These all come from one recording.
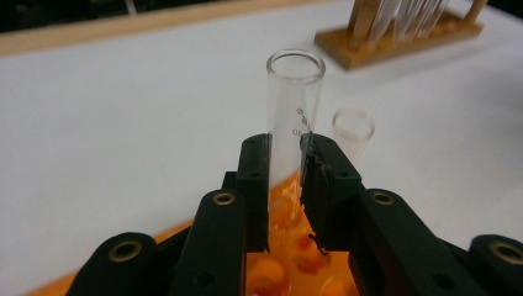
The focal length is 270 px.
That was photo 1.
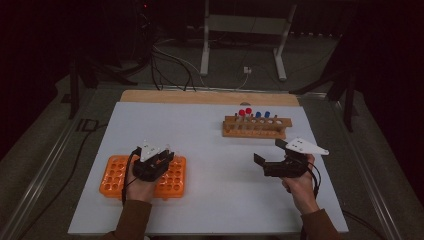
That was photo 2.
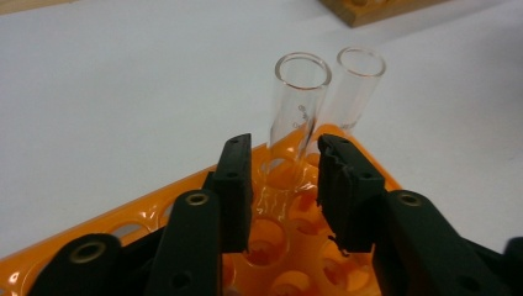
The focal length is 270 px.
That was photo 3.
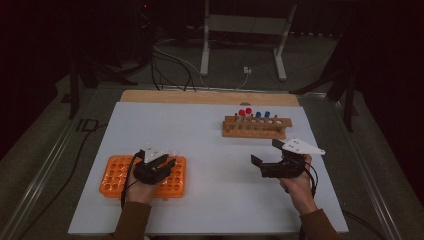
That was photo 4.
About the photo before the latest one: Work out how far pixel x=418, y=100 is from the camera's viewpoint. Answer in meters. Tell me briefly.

About 0.219 meters from the camera.

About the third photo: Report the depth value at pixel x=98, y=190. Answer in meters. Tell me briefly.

Its depth is about 0.162 meters.

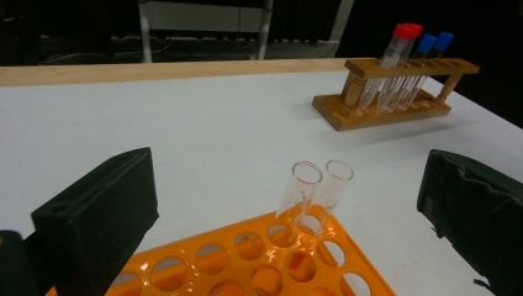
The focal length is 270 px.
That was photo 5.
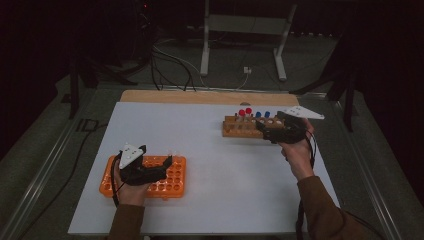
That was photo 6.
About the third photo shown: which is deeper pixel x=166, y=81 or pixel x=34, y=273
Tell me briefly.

The more distant is pixel x=166, y=81.

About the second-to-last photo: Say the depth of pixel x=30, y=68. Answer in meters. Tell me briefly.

Around 0.382 meters.

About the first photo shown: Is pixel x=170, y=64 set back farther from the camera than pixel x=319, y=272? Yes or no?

Yes

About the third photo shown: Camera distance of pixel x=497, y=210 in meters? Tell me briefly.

It's roughly 0.166 meters from the lens.

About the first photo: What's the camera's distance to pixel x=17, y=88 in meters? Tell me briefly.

0.246 meters or so.

